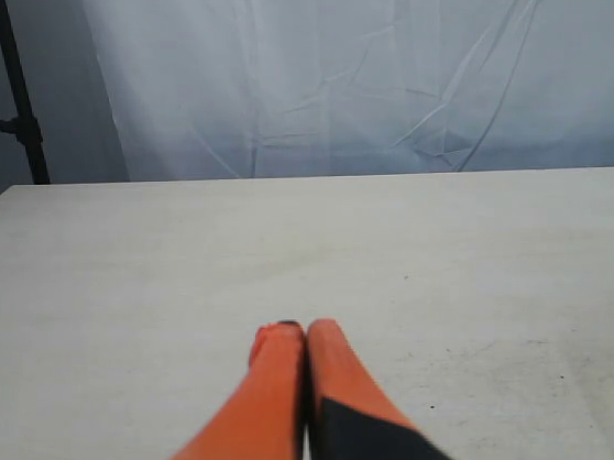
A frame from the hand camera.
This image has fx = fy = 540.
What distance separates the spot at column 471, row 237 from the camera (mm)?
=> 547 millimetres
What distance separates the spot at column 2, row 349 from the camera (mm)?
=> 434 millimetres
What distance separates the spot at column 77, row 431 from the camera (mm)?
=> 358 millimetres
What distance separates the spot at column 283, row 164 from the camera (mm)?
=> 750 millimetres
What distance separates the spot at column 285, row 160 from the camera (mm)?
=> 747 millimetres
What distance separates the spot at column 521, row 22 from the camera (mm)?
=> 647 millimetres
